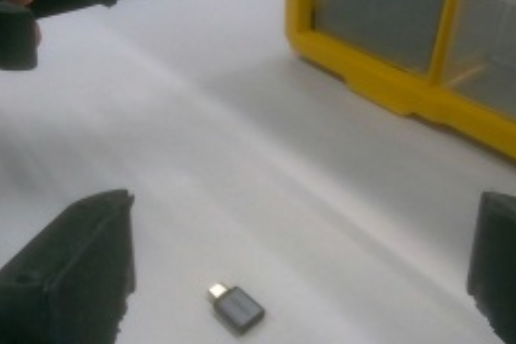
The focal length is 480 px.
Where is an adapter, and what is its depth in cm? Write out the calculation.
Location: (239, 307)
Opposite edges: (219, 319), (246, 292)
Apparent size = √((246 - 219)² + (319 - 292)²) = 38 px
Actual size ≈ 1.6 cm
Distance = focal length · actual size / apparent size = 480 · 1.6 / 38 = 20.2 cm
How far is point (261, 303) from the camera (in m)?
0.22
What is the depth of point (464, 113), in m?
0.29
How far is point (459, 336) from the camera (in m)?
0.20
